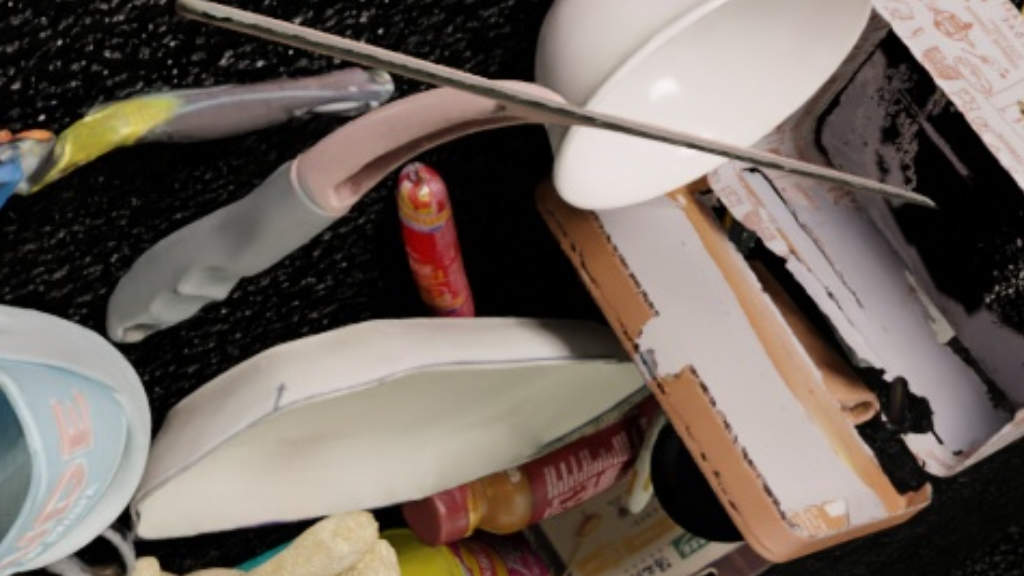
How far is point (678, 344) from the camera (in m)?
0.946
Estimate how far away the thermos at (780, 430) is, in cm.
101.8
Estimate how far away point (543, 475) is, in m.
0.967
